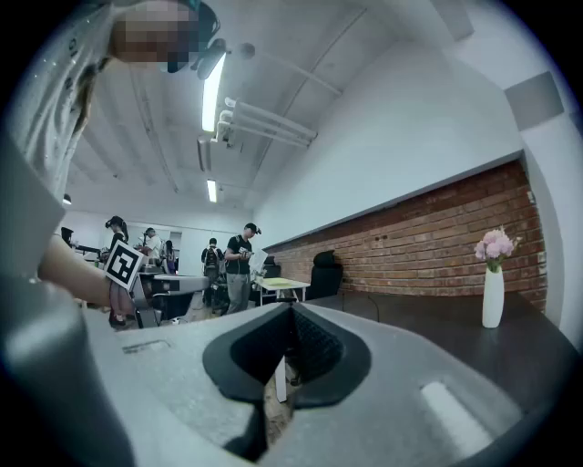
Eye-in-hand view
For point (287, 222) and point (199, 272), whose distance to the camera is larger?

point (199, 272)

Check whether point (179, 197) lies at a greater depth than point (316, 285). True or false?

true

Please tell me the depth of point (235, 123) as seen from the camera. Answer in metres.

1.49 metres

